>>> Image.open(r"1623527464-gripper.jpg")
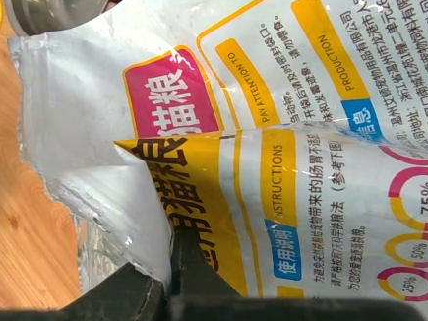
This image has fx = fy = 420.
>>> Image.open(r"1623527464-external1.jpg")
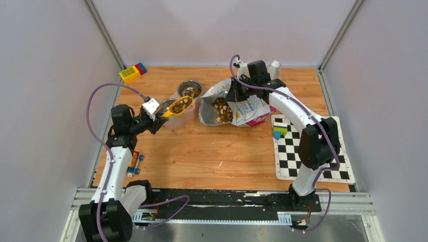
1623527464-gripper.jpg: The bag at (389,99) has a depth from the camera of 5.2 in.
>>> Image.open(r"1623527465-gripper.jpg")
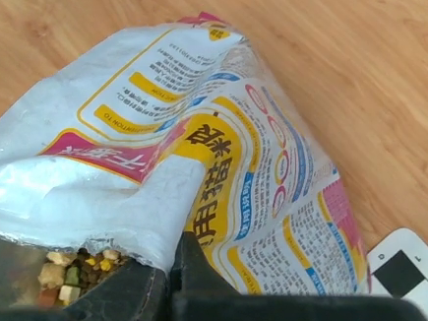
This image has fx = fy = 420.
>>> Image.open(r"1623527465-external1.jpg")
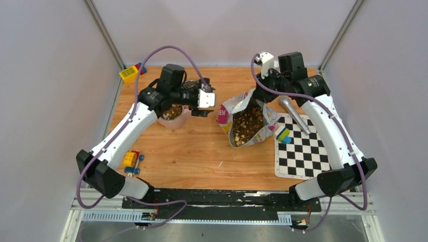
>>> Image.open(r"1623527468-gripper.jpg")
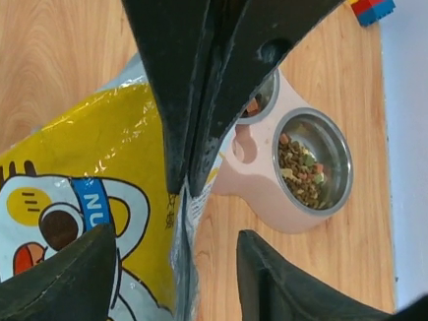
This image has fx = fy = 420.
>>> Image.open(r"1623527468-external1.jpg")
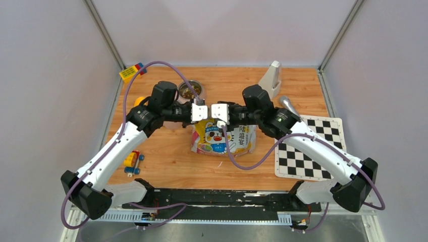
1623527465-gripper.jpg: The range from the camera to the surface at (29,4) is 17.9 in.
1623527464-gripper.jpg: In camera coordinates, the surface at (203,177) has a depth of 5.0 in.
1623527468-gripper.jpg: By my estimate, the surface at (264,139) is 19.0 in from the camera.
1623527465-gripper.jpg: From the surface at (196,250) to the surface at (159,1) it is 15.2 in.
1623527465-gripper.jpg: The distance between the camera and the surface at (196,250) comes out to 4.6 in.
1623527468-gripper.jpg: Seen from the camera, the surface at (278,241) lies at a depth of 20.8 in.
